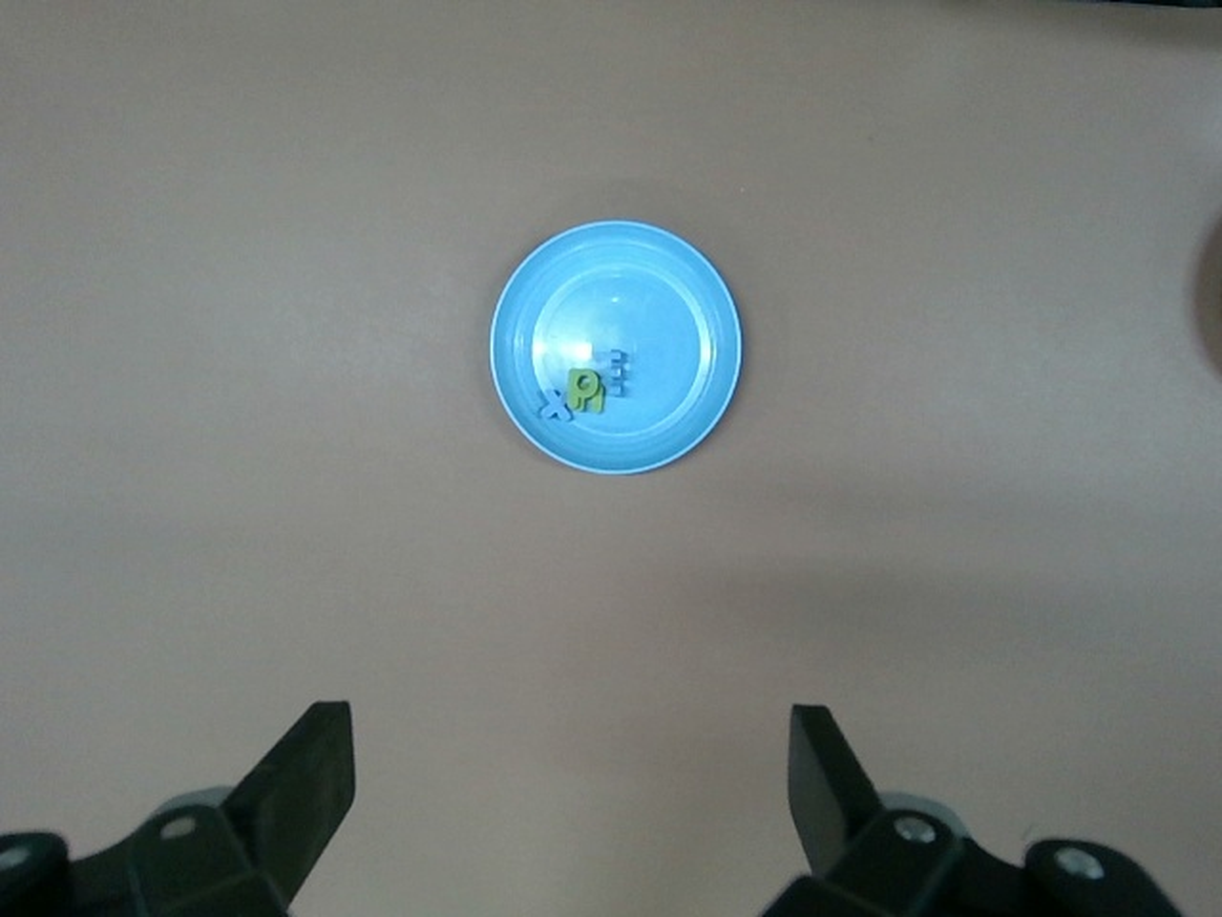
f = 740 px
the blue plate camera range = 603 mm
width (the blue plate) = 198 mm
